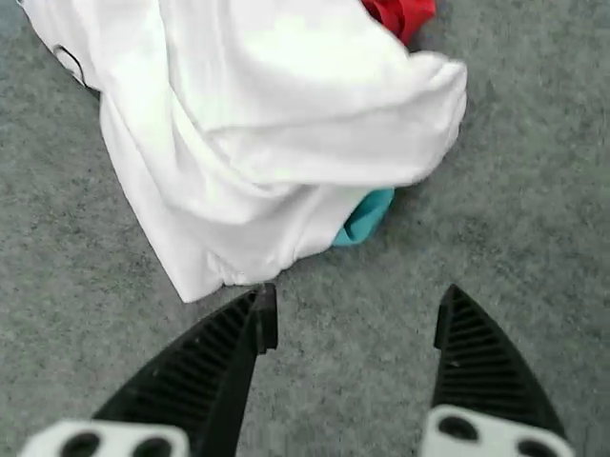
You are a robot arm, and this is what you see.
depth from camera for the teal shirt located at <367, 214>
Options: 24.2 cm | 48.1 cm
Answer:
24.2 cm
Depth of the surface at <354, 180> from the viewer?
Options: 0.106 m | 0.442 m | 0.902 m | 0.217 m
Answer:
0.217 m
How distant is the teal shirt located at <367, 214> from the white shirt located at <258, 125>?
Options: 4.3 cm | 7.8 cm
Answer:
7.8 cm
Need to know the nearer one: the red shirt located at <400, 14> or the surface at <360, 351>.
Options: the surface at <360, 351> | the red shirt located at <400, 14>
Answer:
the red shirt located at <400, 14>
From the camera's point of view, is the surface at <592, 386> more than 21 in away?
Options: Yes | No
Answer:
No
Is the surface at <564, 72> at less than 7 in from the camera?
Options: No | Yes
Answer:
No
